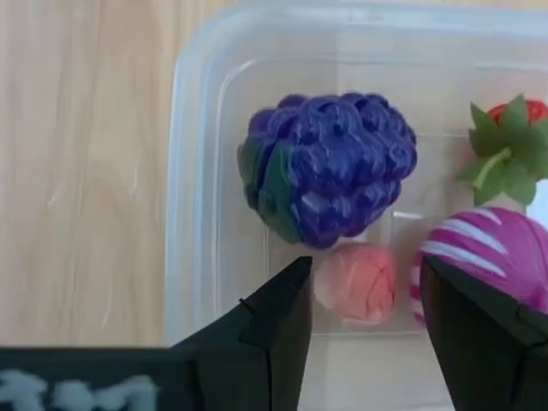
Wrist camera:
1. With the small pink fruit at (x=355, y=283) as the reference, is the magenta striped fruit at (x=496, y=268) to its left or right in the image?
Right
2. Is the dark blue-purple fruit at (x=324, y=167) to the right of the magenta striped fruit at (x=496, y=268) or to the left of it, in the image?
Left
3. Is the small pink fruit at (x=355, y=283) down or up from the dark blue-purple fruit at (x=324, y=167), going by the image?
Down
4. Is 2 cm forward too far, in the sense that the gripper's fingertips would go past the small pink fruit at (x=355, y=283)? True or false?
True
